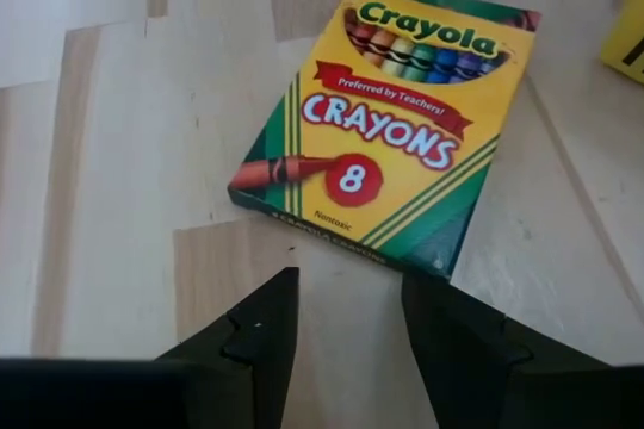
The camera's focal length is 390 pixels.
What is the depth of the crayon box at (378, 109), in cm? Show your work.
Real size ~ 7.0 cm
Endpoints: (294, 79), (494, 150)
Size in the image = sqrt((494 - 294)**2 + (150 - 79)**2) = 212 px
Depth = focal length * real size / size in the image = 390 * 7.0 / 212 = 12.9 cm
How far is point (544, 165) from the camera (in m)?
0.129
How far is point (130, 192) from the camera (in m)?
0.132
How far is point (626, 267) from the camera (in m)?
0.114
